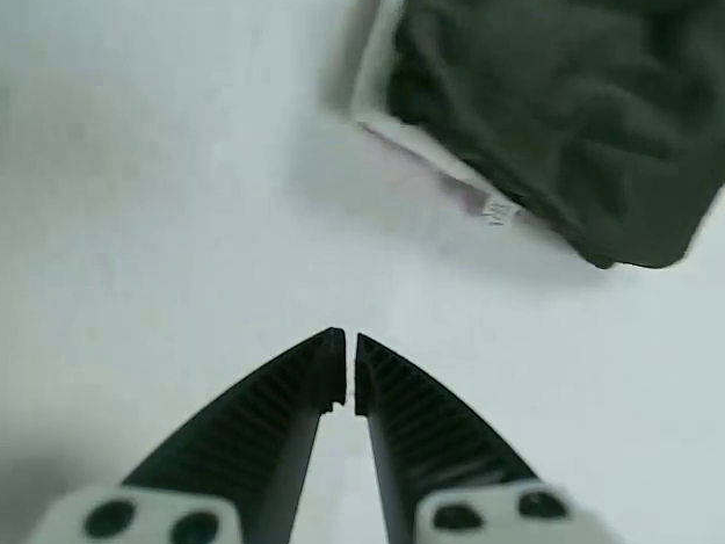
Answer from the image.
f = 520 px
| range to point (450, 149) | 8 inches |
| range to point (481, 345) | 11 inches |
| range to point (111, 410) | 10 inches |
